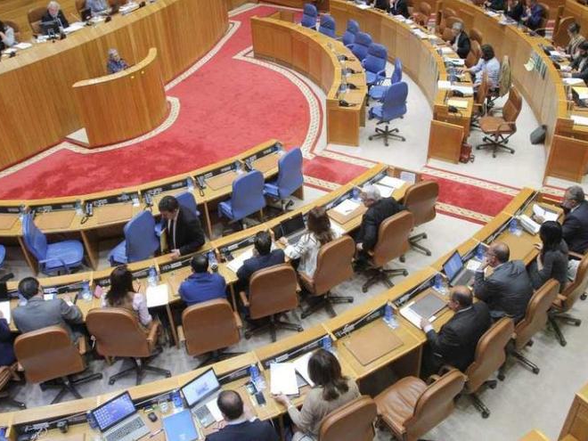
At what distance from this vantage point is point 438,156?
872 cm

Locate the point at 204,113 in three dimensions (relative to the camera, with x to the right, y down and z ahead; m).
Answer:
(-1.73, -2.08, 10.81)

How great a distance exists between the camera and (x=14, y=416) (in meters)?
4.08

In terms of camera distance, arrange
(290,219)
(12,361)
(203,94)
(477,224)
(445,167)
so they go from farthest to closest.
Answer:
(203,94) > (445,167) > (477,224) > (290,219) > (12,361)

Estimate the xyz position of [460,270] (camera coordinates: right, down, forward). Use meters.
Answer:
(1.62, 0.49, 5.30)

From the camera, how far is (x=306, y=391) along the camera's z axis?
4.24 meters

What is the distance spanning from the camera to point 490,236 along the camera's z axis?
5695mm

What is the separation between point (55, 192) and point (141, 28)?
4.11 metres

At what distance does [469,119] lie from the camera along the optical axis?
836cm

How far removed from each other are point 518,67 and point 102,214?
8725 mm

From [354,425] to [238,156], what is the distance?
15.0ft

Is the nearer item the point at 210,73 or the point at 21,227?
the point at 21,227

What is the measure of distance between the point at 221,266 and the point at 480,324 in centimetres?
264

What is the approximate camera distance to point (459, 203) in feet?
25.3

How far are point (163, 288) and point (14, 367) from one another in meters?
1.42

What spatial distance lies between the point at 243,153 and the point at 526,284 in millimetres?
4189

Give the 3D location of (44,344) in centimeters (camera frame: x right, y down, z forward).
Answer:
(-205, 102, 468)

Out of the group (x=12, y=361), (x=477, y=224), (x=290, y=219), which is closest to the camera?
(x=12, y=361)

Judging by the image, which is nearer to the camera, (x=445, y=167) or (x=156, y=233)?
(x=156, y=233)

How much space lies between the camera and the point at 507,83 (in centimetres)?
926

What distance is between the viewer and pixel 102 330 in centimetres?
489

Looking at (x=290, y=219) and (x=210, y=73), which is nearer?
(x=290, y=219)

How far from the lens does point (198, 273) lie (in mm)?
5048
